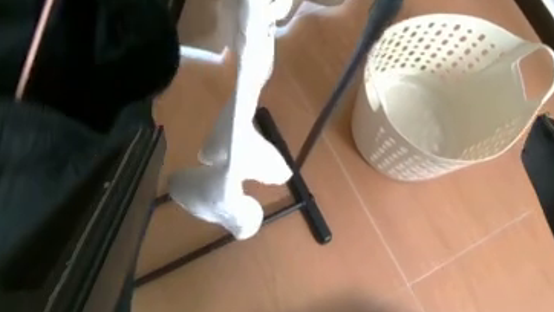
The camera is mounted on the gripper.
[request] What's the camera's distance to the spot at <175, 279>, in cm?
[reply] 125.4 centimetres.
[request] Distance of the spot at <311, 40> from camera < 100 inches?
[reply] yes
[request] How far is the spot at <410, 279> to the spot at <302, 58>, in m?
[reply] Looks like 0.705 metres.
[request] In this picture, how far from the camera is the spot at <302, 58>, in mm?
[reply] I'd estimate 1489 millimetres.
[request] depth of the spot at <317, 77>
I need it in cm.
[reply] Looks like 147.3 centimetres.
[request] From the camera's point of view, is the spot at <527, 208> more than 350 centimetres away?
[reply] no
